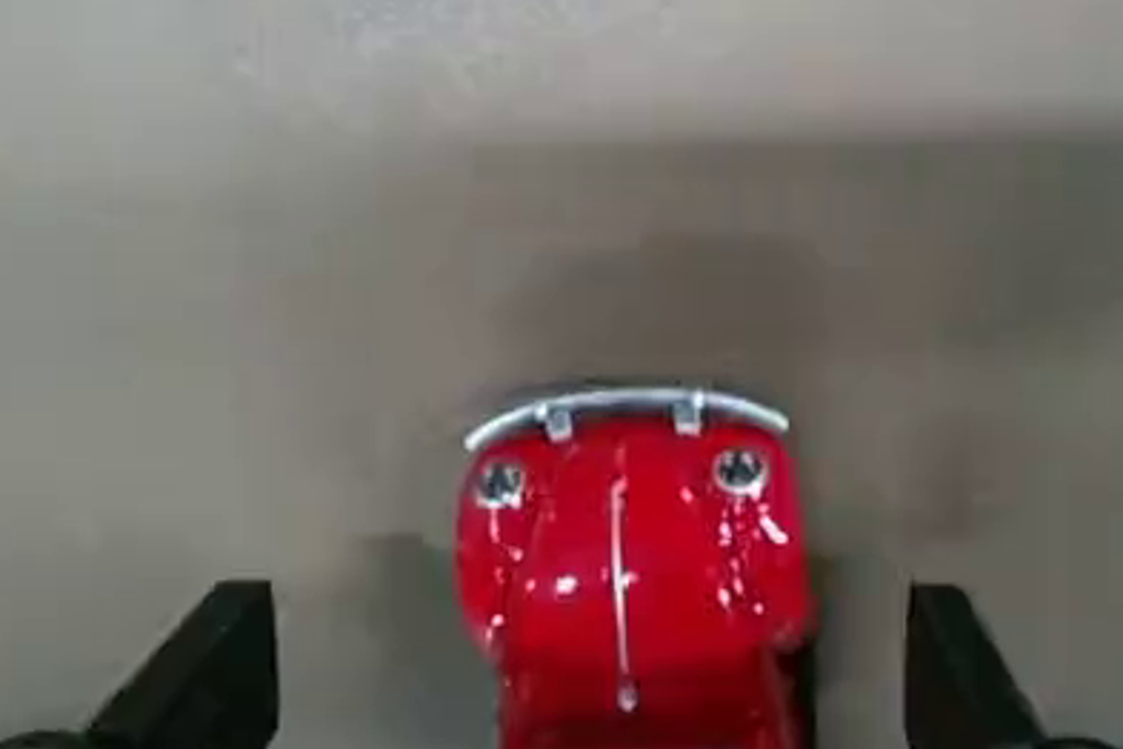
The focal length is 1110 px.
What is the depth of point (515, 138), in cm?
15.1
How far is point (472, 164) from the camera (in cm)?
15.2
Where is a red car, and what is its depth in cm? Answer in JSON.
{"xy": [630, 536], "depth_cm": 13.6}
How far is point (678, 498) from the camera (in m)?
0.138
